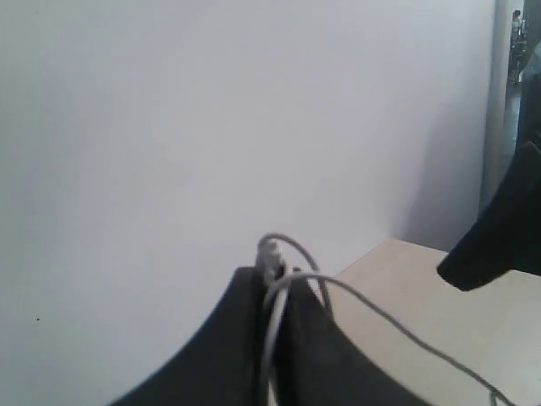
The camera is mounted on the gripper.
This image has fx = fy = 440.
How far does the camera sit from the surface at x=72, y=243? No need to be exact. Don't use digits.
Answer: thirty-eight centimetres
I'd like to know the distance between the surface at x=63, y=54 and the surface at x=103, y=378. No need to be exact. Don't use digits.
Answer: thirty centimetres
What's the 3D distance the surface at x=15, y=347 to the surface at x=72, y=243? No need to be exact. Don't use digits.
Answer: nine centimetres
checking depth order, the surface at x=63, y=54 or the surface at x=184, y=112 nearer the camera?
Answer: the surface at x=63, y=54
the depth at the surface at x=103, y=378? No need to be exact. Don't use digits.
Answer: forty-four centimetres
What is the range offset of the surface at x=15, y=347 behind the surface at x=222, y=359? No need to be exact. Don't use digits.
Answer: twenty-nine centimetres
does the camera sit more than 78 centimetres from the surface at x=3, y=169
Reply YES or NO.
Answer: NO
